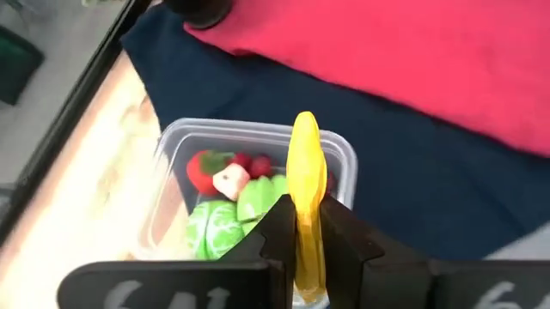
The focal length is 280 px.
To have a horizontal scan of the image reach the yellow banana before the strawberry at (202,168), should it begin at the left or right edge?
right
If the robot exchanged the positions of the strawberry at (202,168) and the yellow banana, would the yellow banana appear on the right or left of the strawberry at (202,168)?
left
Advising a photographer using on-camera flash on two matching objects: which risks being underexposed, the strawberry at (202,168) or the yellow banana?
the strawberry
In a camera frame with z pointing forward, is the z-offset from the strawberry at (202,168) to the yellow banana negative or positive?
negative
